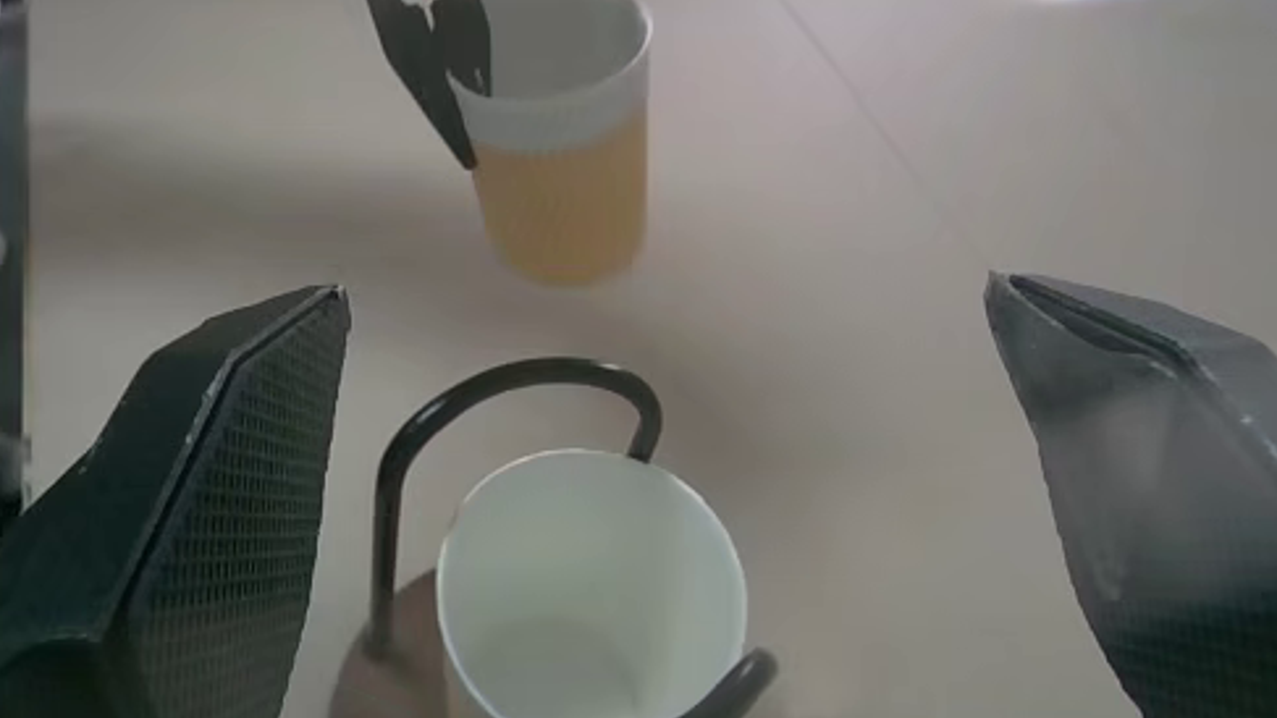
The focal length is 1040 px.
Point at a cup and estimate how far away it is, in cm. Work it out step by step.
Pixel: (557, 132)
Endpoints: (468, 131), (647, 137)
Apparent size = sqrt((647 - 468)**2 + (137 - 131)**2) = 179 px
Real size ~ 5.4 cm
Depth = focal length * real size / apparent size = 1040 * 5.4 / 179 = 31.4 cm
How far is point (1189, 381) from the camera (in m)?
0.072
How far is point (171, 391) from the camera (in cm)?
7.3
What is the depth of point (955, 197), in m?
0.501
